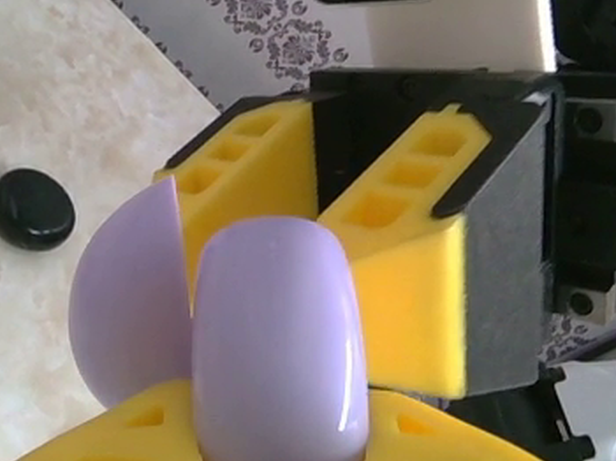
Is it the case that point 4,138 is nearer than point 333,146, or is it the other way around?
point 333,146

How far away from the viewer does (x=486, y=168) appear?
0.128m

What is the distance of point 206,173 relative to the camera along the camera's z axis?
15.8 centimetres

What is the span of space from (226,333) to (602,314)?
125 millimetres

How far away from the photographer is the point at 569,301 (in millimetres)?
176

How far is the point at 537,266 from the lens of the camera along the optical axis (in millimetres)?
148

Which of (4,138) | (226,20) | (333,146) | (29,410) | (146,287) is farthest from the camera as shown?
(226,20)

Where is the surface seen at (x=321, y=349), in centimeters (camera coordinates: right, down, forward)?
(0.1, 1.2, 7.5)

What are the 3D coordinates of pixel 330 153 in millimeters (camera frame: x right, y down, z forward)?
(6, -20, 180)

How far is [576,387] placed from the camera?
1.414 feet

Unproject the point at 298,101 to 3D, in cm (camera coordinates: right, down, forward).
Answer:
(-0.3, -3.3, 17.6)

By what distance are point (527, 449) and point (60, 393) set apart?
26.4cm

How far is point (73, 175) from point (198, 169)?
0.982 ft

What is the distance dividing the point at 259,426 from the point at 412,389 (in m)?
0.059

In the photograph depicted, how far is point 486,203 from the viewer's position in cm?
12.5

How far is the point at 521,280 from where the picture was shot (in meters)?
0.142

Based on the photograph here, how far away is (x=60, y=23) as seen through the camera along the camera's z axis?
19.76 inches

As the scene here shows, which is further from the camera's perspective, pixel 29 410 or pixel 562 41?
pixel 29 410

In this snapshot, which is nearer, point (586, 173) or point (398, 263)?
point (398, 263)

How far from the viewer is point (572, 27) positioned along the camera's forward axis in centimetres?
22.2

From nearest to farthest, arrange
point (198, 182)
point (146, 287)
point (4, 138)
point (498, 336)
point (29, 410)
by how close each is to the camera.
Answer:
point (146, 287) < point (498, 336) < point (198, 182) < point (29, 410) < point (4, 138)

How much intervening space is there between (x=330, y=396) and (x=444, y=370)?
0.056 m
